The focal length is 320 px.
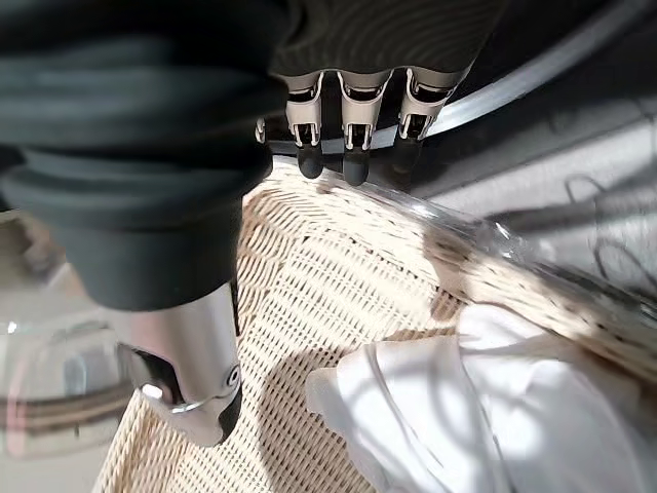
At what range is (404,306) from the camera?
0.834 ft

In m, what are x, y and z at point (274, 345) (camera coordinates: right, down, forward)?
(-0.034, 0.074, 0.289)

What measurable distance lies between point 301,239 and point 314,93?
0.162m

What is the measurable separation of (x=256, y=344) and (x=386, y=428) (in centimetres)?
13.9

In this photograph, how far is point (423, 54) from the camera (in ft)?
0.271

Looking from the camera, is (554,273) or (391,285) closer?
(554,273)

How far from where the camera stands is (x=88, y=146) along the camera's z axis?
48 mm

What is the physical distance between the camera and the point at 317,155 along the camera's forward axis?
176mm

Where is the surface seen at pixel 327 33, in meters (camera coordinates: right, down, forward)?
(0.003, -0.048, 0.068)

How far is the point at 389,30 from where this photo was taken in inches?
2.80

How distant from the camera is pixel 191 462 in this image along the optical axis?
307mm

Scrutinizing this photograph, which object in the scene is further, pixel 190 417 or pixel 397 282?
pixel 397 282

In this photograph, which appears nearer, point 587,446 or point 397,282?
point 587,446

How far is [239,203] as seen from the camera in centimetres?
6.8

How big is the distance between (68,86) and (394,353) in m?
0.210

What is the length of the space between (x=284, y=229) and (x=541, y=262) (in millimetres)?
193

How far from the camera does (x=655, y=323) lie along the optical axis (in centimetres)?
15.9
